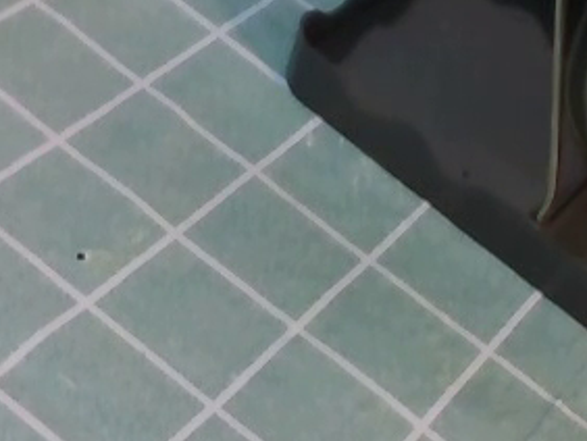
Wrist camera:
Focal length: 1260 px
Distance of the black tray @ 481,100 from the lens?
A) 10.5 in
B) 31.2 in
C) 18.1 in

C)

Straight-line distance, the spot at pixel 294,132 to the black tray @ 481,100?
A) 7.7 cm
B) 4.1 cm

A)

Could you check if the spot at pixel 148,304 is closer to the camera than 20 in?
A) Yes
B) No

A)

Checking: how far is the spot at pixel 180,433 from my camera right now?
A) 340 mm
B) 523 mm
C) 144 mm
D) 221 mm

A)

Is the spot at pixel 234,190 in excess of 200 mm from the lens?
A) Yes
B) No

A)

